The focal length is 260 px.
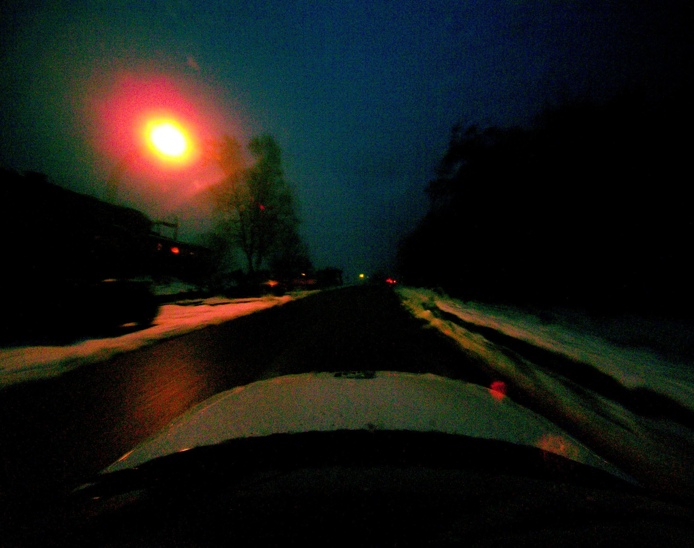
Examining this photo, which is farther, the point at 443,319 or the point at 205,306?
the point at 205,306

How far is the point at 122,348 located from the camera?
5357mm

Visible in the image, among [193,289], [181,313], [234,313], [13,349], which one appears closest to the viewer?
[13,349]

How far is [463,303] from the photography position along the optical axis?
12.0m

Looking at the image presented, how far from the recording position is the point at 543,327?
20.0 ft

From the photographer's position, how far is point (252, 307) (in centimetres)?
1210

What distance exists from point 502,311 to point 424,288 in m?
12.7

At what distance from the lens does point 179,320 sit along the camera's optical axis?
8553mm

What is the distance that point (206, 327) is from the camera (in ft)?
25.3

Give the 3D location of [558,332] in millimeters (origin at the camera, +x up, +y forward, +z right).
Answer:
(-1274, 5570, 4430)

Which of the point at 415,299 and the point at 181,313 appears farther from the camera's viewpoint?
the point at 415,299

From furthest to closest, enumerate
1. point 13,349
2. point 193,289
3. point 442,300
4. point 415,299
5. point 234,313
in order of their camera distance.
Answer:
point 193,289 → point 415,299 → point 442,300 → point 234,313 → point 13,349

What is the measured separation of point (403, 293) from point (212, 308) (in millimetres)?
12162

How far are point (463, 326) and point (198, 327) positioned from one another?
289 inches

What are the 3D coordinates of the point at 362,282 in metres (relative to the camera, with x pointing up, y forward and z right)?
(-2.53, 63.58, 2.70)

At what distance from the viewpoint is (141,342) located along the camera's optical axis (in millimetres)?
5857

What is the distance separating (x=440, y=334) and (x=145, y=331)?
25.3ft

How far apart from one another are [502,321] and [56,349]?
10178 mm

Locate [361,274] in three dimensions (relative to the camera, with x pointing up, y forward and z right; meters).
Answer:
(-0.43, 63.80, 2.22)

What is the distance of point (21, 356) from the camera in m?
4.84

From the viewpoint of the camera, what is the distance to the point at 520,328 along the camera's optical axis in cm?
593

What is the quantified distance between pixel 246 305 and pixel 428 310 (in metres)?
8.50
